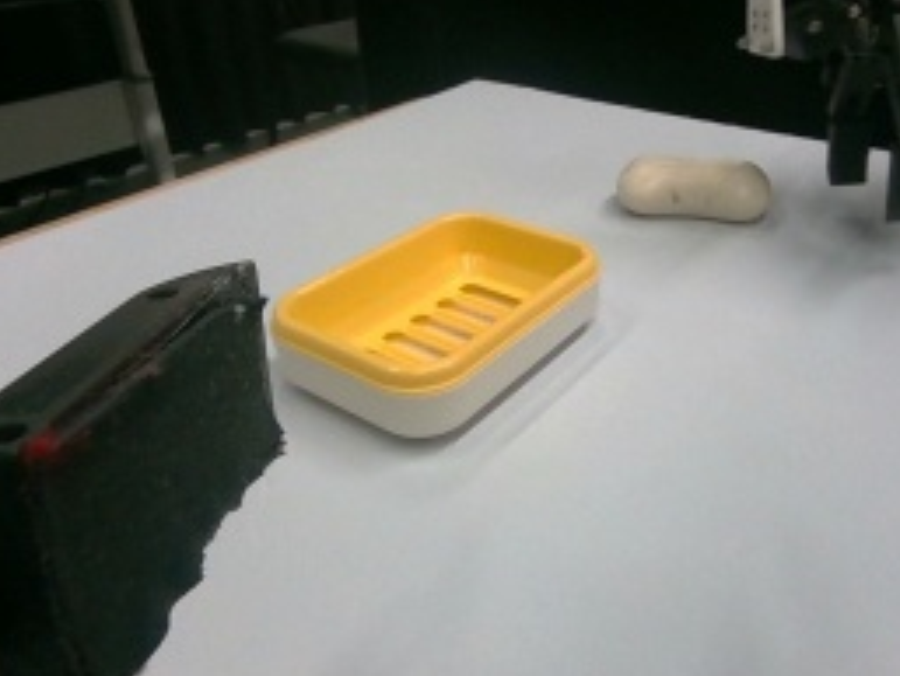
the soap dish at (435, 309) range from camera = 355 millimetres.
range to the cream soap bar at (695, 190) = 459 millimetres.
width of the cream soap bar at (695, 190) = 36 millimetres.
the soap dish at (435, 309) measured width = 135 millimetres.
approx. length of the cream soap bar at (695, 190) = 93 millimetres.
